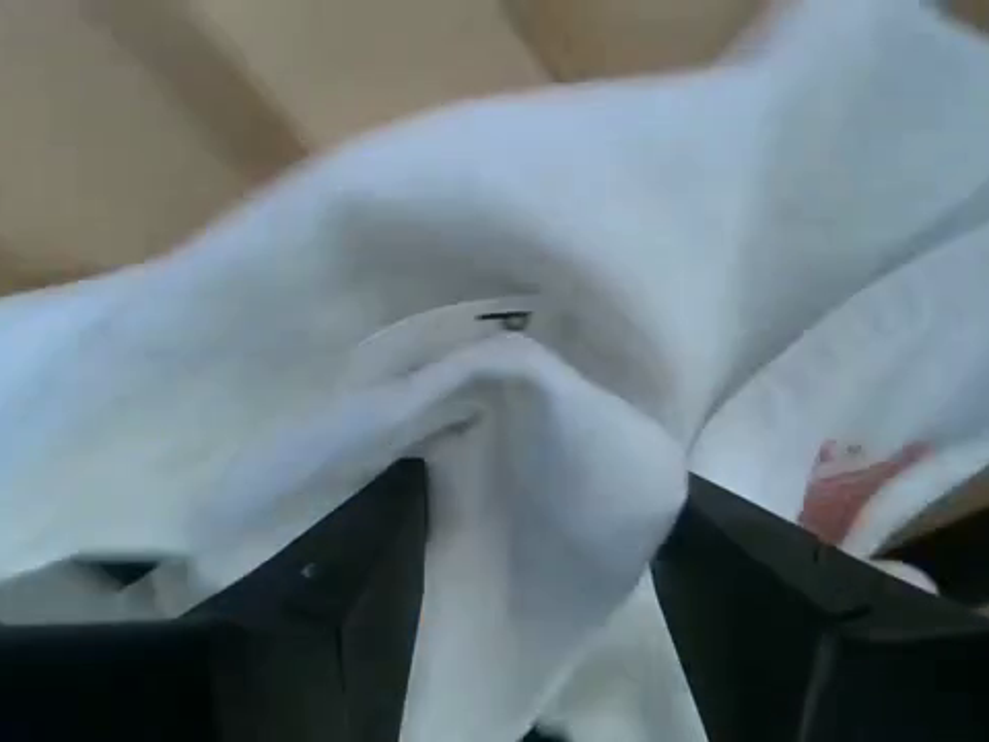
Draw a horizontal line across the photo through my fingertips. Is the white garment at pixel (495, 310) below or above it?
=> In the photo, the white garment at pixel (495, 310) is above the fingertips.
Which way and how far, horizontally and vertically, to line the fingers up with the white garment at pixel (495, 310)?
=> That's 0.009 m left and 0.028 m up.
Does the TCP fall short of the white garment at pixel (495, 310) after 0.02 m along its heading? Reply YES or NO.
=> NO
